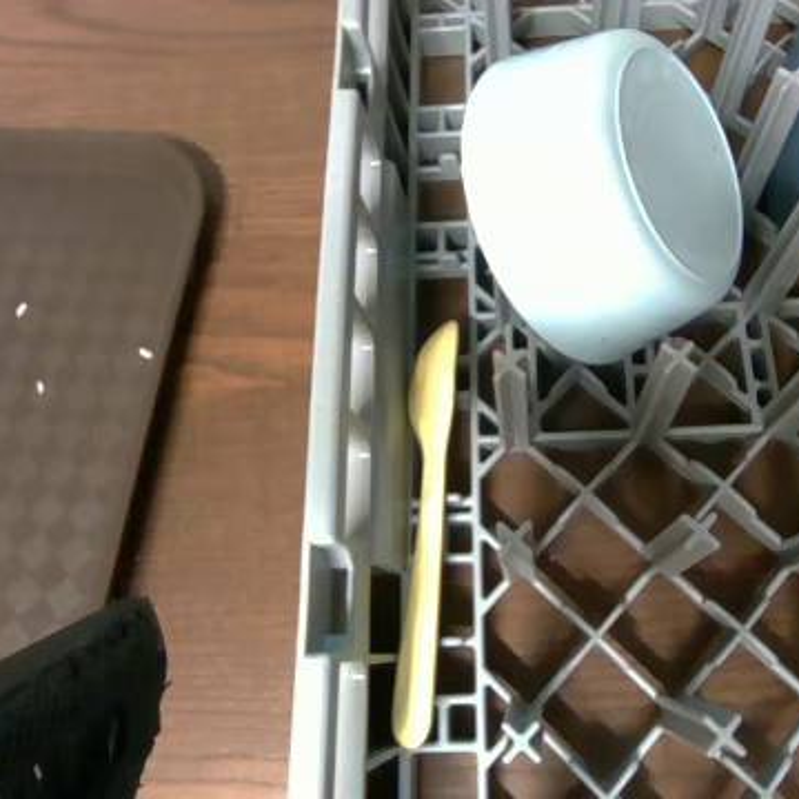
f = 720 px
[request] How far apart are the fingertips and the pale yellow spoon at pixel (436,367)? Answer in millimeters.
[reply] 196 millimeters.
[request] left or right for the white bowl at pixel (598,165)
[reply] Right.
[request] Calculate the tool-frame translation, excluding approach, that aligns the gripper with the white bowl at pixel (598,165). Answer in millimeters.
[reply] 26 millimeters to the right, 45 millimeters up.
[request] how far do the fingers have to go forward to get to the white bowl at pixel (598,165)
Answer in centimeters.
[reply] 14.8 centimeters.
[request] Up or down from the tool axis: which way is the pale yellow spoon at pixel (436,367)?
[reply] Down.
